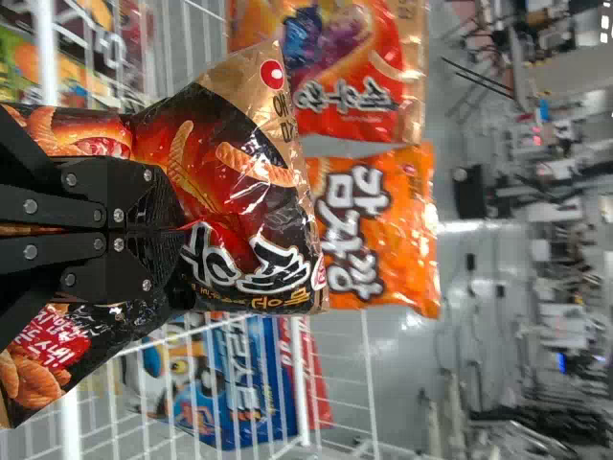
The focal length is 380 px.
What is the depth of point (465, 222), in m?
3.869
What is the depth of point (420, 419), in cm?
275.2
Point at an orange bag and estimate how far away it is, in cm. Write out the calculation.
Pixel: (375, 210)
Opposite edges: (370, 157), (390, 303)
Apparent size = sqrt((390 - 370)^2 + (303 - 157)^2) = 147 px
Actual size ≈ 13.7 cm
Depth = focal length * actual size / apparent size = 380 * 13.7 / 147 = 35.4 cm
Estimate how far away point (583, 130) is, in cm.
513.0
